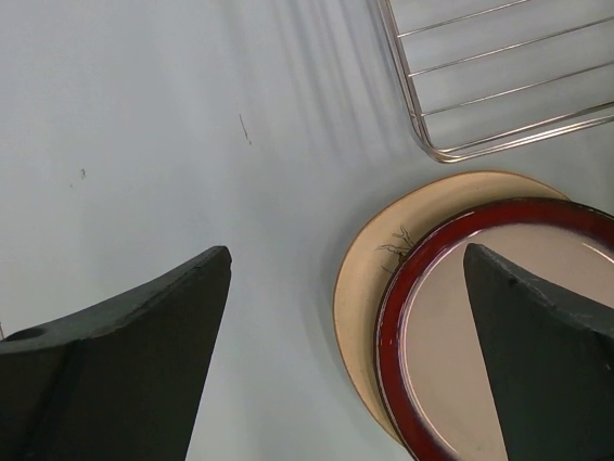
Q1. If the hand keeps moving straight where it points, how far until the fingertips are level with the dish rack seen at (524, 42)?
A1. Still 20.9 cm.

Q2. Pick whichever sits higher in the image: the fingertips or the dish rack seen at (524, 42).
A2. The dish rack seen at (524, 42) is higher in the image.

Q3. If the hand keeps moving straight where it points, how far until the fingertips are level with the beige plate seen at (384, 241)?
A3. Still 8.9 cm.

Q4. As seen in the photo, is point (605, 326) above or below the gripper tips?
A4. In the photo, point (605, 326) is below the gripper tips.

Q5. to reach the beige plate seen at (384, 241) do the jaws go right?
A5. Yes.

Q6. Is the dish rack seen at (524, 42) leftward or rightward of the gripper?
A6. Right.

